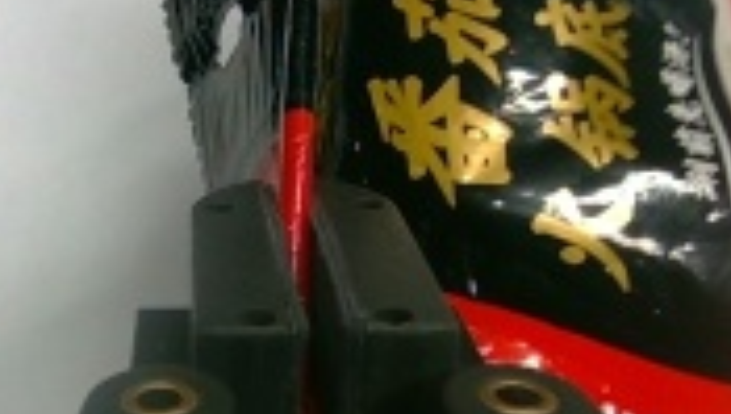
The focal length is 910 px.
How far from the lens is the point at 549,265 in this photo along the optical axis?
0.13m

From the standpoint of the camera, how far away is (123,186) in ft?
0.59

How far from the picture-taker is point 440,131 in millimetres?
135

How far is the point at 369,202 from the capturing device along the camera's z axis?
111 mm

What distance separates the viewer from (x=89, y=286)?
165mm

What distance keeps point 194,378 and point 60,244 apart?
101 millimetres

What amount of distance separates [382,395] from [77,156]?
0.12 metres

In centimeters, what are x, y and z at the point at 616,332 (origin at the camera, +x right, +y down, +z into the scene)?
(3.5, 1.8, 13.3)

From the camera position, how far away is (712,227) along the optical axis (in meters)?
0.15

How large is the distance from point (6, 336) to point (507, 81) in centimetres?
9.5

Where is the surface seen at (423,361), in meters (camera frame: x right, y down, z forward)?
(0.005, 0.014, 0.082)

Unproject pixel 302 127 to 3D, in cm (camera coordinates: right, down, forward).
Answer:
(-0.8, -0.9, 11.0)

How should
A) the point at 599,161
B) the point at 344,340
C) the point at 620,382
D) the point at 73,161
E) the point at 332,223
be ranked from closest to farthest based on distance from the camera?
1. the point at 344,340
2. the point at 332,223
3. the point at 620,382
4. the point at 599,161
5. the point at 73,161

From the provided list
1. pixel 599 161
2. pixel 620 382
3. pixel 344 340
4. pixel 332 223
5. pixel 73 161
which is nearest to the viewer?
pixel 344 340

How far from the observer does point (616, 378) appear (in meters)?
0.13

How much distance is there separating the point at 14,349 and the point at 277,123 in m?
0.07

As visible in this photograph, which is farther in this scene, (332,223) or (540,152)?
(540,152)

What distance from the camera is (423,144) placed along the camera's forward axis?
0.436 feet

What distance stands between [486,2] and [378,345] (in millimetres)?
80

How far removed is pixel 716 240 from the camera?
153mm

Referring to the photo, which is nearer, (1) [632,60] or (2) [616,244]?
(2) [616,244]

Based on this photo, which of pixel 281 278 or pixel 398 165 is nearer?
pixel 281 278
